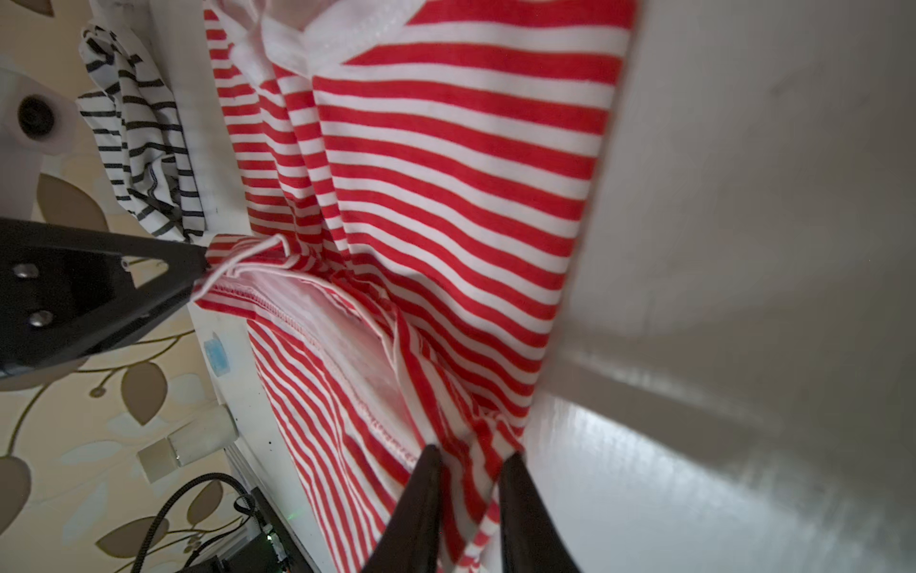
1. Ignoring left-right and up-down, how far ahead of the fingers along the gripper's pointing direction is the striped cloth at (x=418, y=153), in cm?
approx. 4.4 centimetres
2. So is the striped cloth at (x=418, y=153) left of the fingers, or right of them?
left
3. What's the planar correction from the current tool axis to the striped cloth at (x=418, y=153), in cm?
left by 1.4 centimetres, up by 7.5 centimetres
